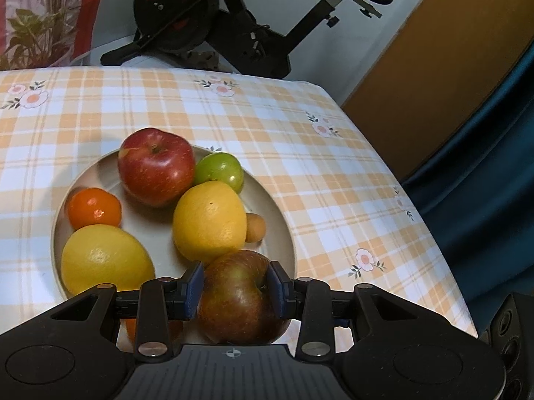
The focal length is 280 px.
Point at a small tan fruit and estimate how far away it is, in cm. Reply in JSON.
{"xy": [255, 227], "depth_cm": 23.4}
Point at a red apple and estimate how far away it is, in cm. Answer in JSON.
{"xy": [157, 172], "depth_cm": 19.2}
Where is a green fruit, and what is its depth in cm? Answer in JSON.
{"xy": [219, 169], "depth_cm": 22.7}
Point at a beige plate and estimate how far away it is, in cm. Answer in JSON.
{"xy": [276, 218], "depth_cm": 25.1}
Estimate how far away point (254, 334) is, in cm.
13.2
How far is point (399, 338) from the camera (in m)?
0.058
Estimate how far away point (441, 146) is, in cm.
63.9
